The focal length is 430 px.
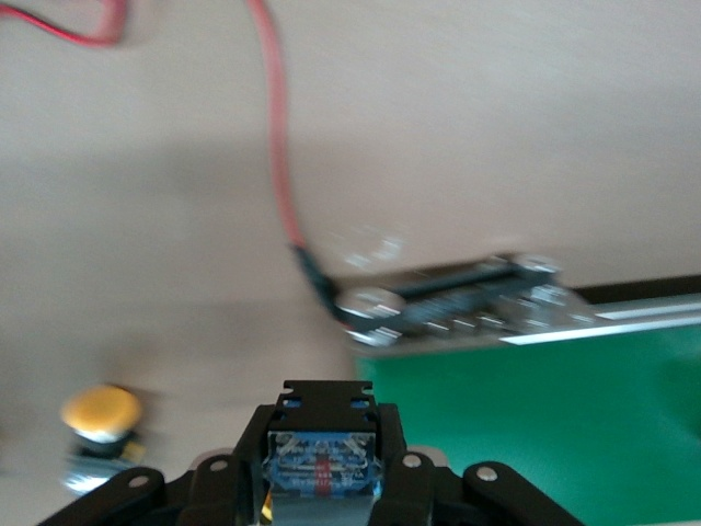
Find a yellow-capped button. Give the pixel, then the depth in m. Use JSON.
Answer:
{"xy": [101, 411], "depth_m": 0.279}

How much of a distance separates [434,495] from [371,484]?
0.109 ft

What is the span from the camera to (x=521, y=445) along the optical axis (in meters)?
0.244

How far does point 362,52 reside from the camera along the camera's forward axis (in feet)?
0.749

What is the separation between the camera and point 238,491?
10.4 cm

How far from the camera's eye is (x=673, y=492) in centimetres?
26.0

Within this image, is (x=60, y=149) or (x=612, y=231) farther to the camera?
(x=612, y=231)

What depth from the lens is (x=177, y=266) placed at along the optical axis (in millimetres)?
269

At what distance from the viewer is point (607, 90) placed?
240mm

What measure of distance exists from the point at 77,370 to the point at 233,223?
0.159 meters

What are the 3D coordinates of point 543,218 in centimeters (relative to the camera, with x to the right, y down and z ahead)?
(12.0, -3.1, 26.7)

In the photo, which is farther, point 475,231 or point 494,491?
point 475,231

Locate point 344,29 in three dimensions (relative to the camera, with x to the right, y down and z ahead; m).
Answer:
(-0.005, -0.127, 0.224)

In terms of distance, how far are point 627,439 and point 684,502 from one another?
6.8 cm

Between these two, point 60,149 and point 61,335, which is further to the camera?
point 61,335

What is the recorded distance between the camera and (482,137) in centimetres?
24.7

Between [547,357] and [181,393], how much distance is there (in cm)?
24.4

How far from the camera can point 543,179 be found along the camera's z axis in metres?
0.258
